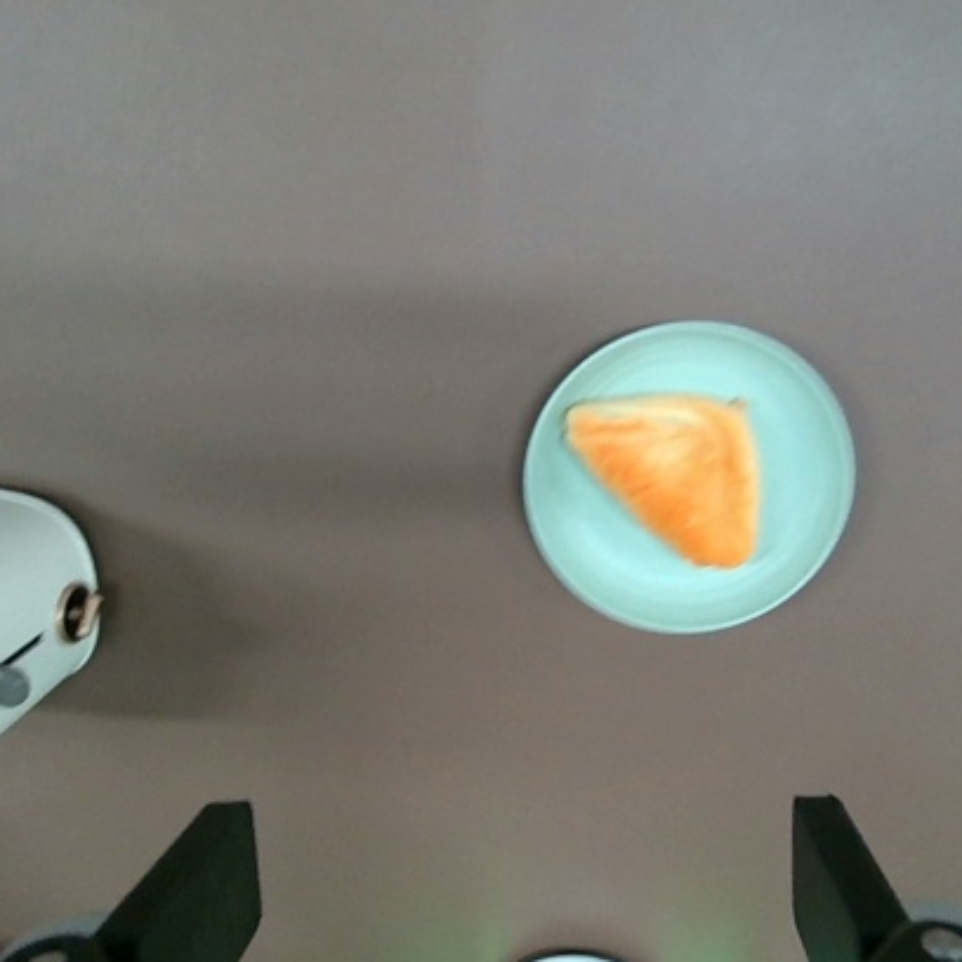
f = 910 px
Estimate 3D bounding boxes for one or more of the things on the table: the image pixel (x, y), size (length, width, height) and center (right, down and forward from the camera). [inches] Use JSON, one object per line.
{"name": "light green plate", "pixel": [590, 543], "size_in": [8.0, 7.7, 0.6], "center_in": [5.1, 0.0, 22.4]}

